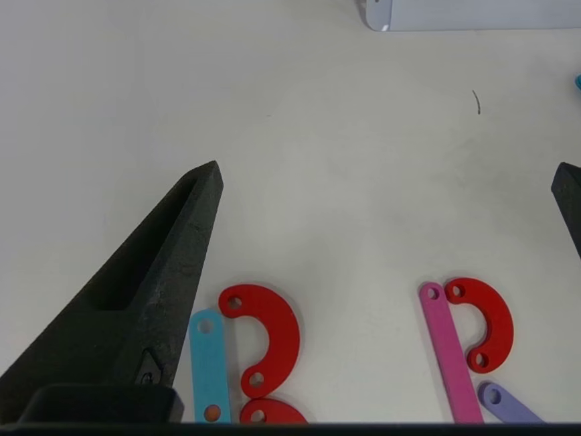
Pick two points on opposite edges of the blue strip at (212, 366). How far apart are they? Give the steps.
True span ≈ 2.0 cm
Endpoints: (192, 368), (226, 365)
Span in pixels = sqrt((226 - 192)^2 + (368 - 365)^2) = 34 px
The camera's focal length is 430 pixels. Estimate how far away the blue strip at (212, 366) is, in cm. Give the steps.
Distance = focal length * true span / span in pixels = 430 * 2.0 / 34 = 25.3 cm
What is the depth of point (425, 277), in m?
0.33
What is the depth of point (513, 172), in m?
0.38
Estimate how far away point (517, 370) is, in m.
0.31
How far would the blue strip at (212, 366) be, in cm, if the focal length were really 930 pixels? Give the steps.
Distance = focal length * true span / span in pixels = 930 * 2.0 / 34 = 54.7 cm
